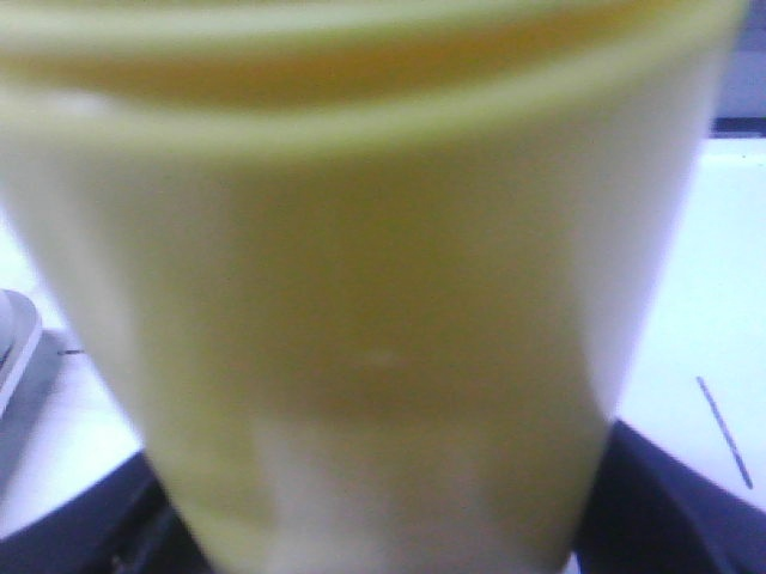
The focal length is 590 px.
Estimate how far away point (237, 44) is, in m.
0.13
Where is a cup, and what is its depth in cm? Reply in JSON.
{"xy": [347, 242], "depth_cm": 7.9}
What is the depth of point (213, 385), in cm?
7.5
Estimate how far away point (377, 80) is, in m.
0.13
